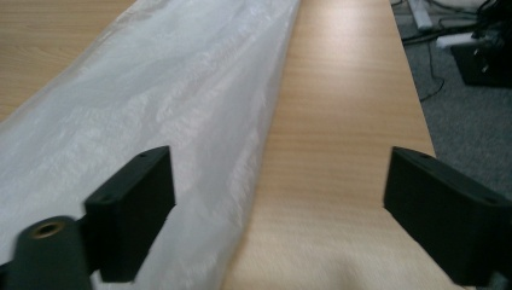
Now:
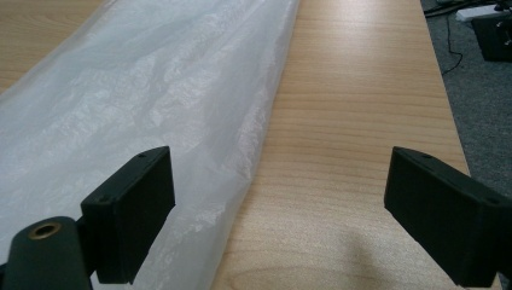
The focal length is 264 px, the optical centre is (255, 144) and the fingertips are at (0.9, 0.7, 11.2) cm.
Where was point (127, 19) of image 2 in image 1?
[120, 54]
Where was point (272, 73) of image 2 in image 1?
[263, 115]
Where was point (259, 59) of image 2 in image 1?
[250, 101]
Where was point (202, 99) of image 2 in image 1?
[194, 140]
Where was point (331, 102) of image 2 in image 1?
[320, 142]
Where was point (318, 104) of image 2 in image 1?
[307, 145]
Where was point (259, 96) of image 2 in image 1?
[250, 139]
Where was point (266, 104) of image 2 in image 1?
[257, 148]
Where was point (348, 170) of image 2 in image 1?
[337, 215]
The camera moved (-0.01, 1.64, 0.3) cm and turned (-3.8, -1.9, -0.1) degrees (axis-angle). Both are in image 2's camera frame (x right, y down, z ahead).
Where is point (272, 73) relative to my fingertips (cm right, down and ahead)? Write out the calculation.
Same point in image 1: (263, 115)
Lens distortion: small
Without the rotation = (263, 115) rotated by (3.8, 1.9, 0.1) degrees = (272, 97)
Parallax in y = 97 - 73 = 24 px
Pixels from centre = 97 - 144 = -47 px
Depth = (focal length * move down - pixels from centre * move ahead) / parallax = (264 * 1.64 - (-47) * 0.3) / 24 = (432.96 - (-14.1)) / 24 = 447.06 / 24 = 18.6 cm
Right of the camera = (x - centre x) * depth / focal length = (272 - 255) * 18.6 / 264 = 1.2 cm
Down from the camera = (y - centre y) * depth / focal length = (73 - 144) * 18.6 / 264 = -5.0 cm
From the fingertips = (right, down, depth) - fingertips = (1.2, -5.0, 18.6) - (0.9, 0.7, 11.2) = (0.3, -5.7, 7.4) cm
Would closing now pinch that exact spot? no
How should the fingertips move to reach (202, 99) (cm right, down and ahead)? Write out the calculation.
Same point in image 1: (194, 140)
Lens distortion: small
Without the rotation = (194, 140) rotated by (3.8, 1.9, 0.1) degrees = (203, 122)
Parallax in y = 122 - 99 = 23 px
Pixels from centre = 122 - 144 = -22 px
Depth = (focal length * move down - pixels from centre * move ahead) / parallax = (264 * 1.64 - (-22) * 0.3) / 23 = (432.96 - (-6.6)) / 23 = 439.56 / 23 = 19.1 cm
Right of the camera = (x - centre x) * depth / focal length = (202 - 255) * 19.1 / 264 = -3.8 cm
Down from the camera = (y - centre y) * depth / focal length = (99 - 144) * 19.1 / 264 = -3.3 cm
From the fingertips = (right, down, depth) - fingertips = (-3.8, -3.3, 19.1) - (0.9, 0.7, 11.2) = (-4.7, -4.0, 7.9) cm
Would closing now pinch that exact spot? no
